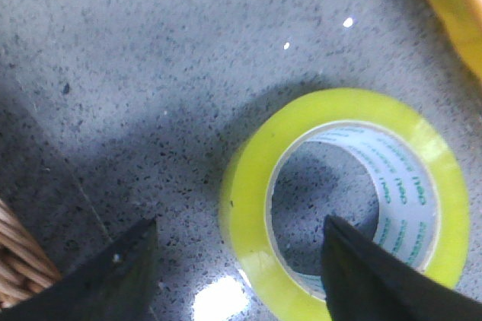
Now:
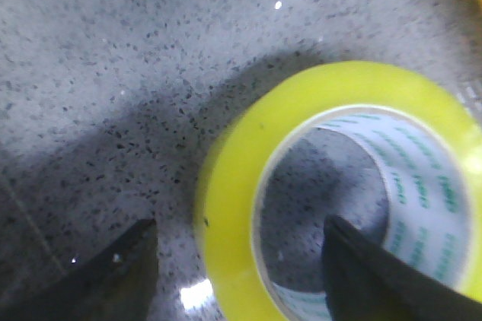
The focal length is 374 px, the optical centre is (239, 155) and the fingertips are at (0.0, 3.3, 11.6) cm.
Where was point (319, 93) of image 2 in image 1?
[315, 111]
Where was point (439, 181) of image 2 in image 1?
[413, 181]
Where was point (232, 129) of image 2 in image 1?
[249, 139]
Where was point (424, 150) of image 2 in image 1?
[400, 157]
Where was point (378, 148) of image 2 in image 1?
[367, 158]
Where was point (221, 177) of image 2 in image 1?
[240, 175]
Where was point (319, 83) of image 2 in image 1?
[315, 103]
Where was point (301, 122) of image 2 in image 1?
[304, 132]
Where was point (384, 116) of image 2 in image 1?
[367, 129]
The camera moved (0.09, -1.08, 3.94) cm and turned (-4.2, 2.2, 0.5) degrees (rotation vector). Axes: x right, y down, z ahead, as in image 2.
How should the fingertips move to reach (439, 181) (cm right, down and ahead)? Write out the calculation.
Same point in image 1: (413, 181)
Lens distortion: small
Without the rotation = (413, 181) rotated by (4.2, -2.2, -0.5) degrees = (396, 152)
Disparity in x = 396 - 439 = -43 px
Pixels from centre = 396 - 239 = 157 px
Depth = (focal length · move right - pixels from centre · move ahead) / disparity = (374 · 0.09 - 157 · 3.94) / (-43) = (33.66 - 618.58) / (-43) = -584.92 / (-43) = 13.6 cm
Right of the camera = (x - centre x) · depth / focal length = (439 - 239) · 13.6 / 374 = 7.3 cm
Down from the camera = (y - centre y) · depth / focal length = (181 - 155) · 13.6 / 374 = 0.9 cm
Offset = (right, down, depth) - fingertips = (7.3, 0.9, 13.6) - (0.0, 3.3, 11.6) = (7.3, -2.4, 2.0) cm
Would the fingertips close on that exact spot? no
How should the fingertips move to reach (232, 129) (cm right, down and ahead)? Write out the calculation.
Same point in image 1: (249, 139)
Lens distortion: small
Without the rotation = (249, 139) rotated by (4.2, -2.2, -0.5) degrees = (234, 111)
Disparity in y = 111 - 129 = -18 px
Pixels from centre = 111 - 155 = -44 px
Depth = (focal length · move down - pixels from centre · move ahead) / disparity = (374 · (-1.08) - (-44) · 3.94) / (-18) = (-403.92 - (-173.36)) / (-18) = -230.56 / (-18) = 12.8 cm
Right of the camera = (x - centre x) · depth / focal length = (232 - 239) · 12.8 / 374 = -0.2 cm
Down from the camera = (y - centre y) · depth / focal length = (129 - 155) · 12.8 / 374 = -0.9 cm
Offset = (right, down, depth) - fingertips = (-0.2, -0.9, 12.8) - (0.0, 3.3, 11.6) = (-0.2, -4.2, 1.2) cm
Would the fingertips close on that exact spot? no
